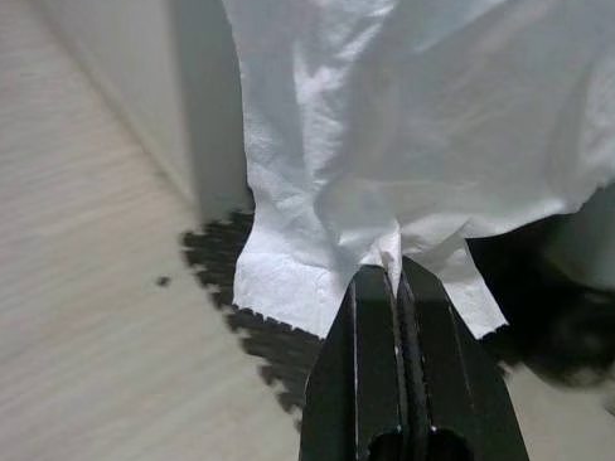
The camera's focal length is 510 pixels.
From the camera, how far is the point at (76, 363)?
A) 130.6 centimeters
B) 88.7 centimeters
B
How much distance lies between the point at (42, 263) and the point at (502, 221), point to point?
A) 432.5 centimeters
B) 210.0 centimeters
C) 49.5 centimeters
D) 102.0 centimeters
D
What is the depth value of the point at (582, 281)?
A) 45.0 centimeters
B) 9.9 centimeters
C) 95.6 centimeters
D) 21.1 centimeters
C
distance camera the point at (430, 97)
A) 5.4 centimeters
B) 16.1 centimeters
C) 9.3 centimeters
C
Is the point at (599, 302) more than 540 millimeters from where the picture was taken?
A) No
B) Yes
B
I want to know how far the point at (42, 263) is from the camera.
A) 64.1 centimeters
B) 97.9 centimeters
B
